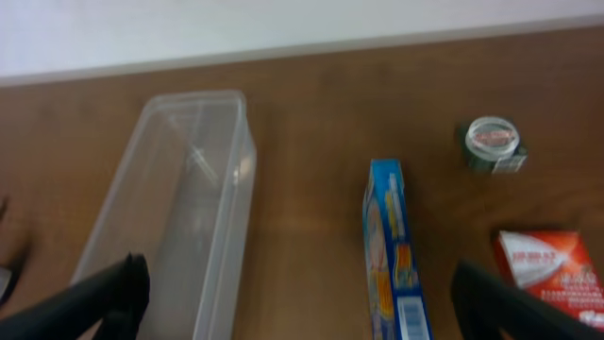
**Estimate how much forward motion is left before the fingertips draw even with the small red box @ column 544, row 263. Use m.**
0.150 metres

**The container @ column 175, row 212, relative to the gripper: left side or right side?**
left

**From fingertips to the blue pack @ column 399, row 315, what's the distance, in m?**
0.157 metres

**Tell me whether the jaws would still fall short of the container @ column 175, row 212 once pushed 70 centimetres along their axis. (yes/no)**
no

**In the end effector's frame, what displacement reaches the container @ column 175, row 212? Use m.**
left by 0.167 metres; down by 0.150 metres; forward by 0.273 metres

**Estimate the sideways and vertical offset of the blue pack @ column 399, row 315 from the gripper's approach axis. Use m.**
right by 0.071 metres; down by 0.114 metres

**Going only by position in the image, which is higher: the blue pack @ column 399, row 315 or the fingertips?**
the fingertips

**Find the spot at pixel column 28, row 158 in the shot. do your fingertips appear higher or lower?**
lower

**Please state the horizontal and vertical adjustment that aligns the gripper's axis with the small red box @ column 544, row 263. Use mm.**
right by 226 millimetres; down by 125 millimetres

